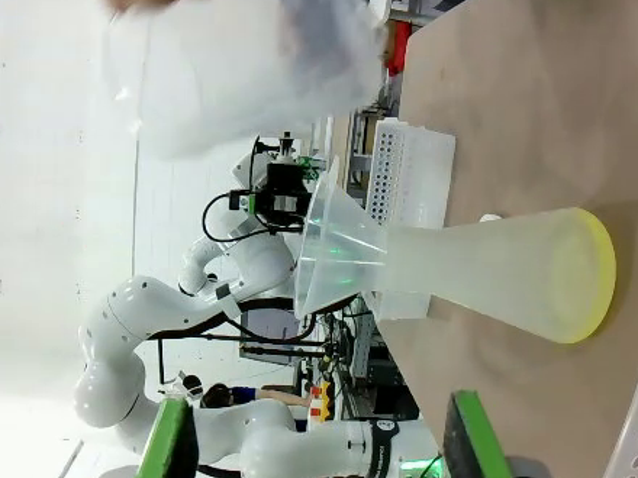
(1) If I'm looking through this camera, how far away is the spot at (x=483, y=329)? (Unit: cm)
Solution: Close to 56.2 centimeters.
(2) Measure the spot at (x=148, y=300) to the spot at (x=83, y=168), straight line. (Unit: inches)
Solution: 145.6 inches
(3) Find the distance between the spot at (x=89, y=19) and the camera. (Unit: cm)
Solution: Somewhere near 378.6 centimeters.
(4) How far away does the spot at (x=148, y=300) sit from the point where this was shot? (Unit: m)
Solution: 0.870 meters from the camera.
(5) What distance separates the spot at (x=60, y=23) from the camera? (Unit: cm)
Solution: The depth is 373.6 centimeters.
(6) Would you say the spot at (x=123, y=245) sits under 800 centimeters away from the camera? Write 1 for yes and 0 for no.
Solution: 1
